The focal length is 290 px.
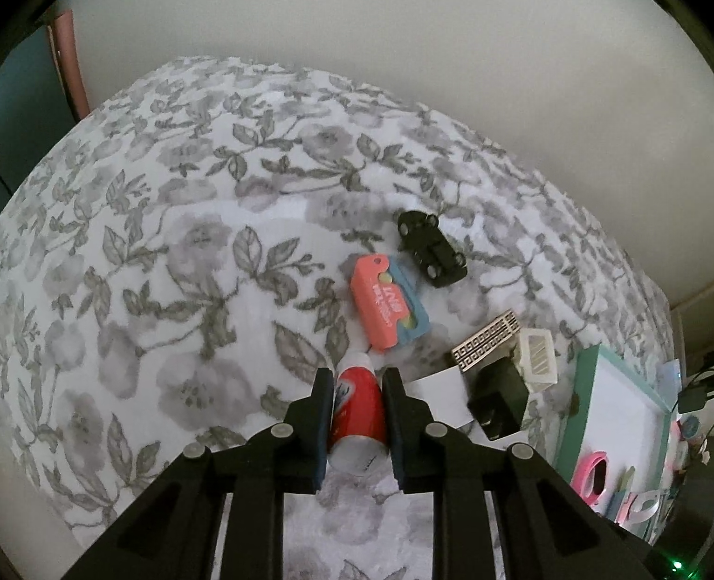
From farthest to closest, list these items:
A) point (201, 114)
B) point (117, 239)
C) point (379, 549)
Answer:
1. point (201, 114)
2. point (117, 239)
3. point (379, 549)

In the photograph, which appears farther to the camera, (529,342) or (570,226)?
(570,226)

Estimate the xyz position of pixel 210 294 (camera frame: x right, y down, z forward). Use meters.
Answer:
(-0.112, 0.002, 0.200)

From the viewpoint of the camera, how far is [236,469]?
0.06 m

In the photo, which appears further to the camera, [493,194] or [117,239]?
[493,194]

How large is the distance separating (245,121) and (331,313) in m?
0.27

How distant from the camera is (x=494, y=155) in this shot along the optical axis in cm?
35.6

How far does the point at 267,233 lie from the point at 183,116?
262mm

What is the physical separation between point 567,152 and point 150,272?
595 millimetres

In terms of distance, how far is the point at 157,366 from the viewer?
0.551ft

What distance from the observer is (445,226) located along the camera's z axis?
26.7 cm

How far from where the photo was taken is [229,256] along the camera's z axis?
215 millimetres

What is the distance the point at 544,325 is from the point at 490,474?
0.797ft

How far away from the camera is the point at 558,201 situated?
34.9 cm

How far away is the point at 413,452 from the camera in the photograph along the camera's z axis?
69 mm

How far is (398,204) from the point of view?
0.26 m

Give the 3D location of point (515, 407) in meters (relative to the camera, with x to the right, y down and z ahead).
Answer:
(0.108, 0.079, 0.161)

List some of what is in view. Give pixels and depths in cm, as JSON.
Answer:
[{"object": "red bottle", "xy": [358, 419], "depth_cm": 8.8}, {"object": "floral cloth", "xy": [169, 286], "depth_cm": 19.5}]
